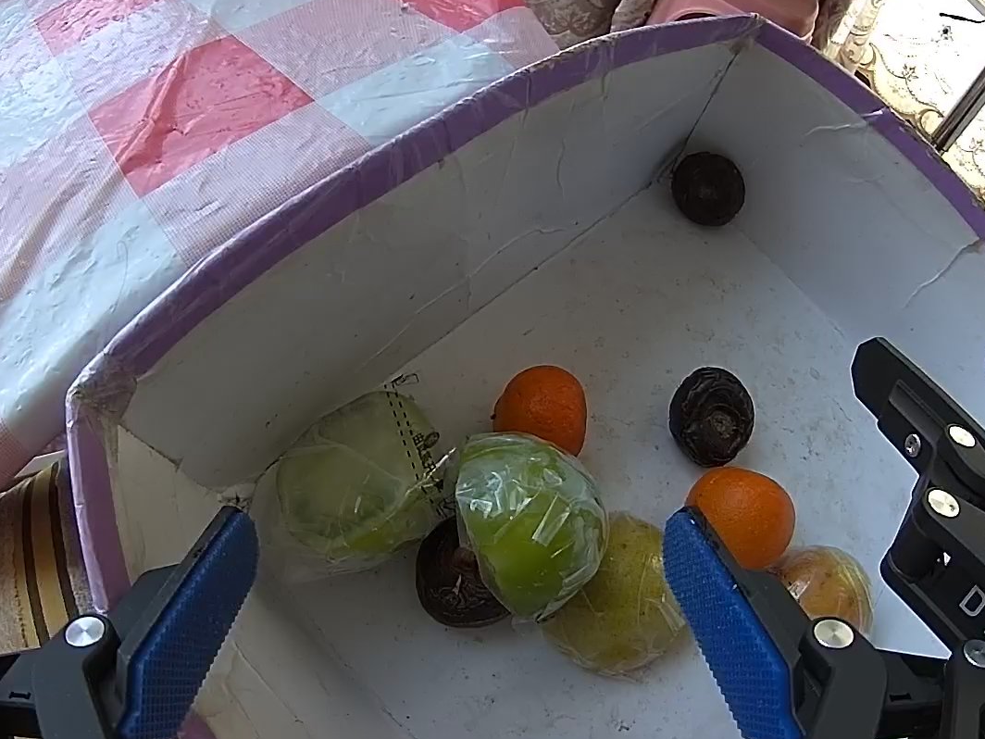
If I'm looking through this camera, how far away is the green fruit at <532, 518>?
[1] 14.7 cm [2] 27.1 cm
1

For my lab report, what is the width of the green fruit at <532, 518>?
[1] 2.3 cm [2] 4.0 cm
2

